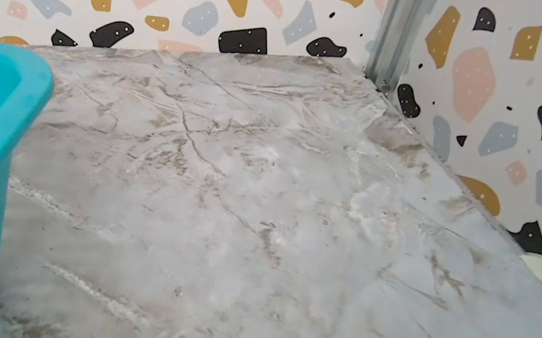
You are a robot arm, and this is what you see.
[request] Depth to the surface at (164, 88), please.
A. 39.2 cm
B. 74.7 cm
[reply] A
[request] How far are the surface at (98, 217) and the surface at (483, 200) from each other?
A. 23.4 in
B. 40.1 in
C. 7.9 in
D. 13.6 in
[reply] D
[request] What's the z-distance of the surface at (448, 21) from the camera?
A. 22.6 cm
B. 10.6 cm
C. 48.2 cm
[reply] C
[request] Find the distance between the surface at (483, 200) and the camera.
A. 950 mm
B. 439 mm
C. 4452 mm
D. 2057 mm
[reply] B
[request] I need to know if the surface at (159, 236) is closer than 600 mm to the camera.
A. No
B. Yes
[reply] B
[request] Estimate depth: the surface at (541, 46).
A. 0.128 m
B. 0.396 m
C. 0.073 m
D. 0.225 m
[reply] B
